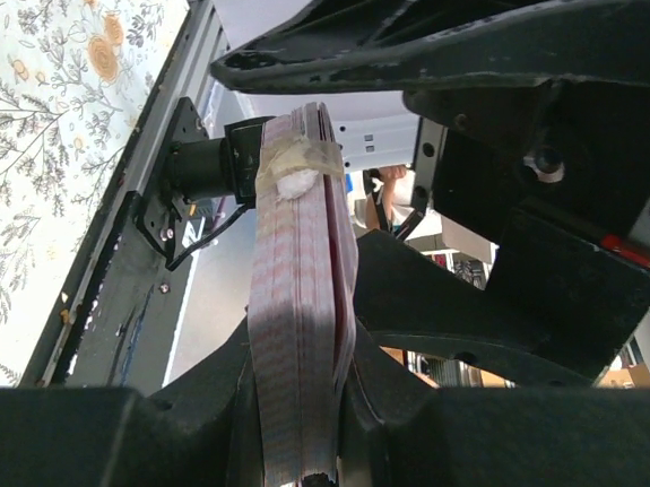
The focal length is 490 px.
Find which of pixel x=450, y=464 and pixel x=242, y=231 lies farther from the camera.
Pixel x=242, y=231
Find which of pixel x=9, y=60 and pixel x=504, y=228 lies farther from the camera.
Pixel x=9, y=60
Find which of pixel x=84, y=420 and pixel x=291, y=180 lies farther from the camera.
Pixel x=291, y=180
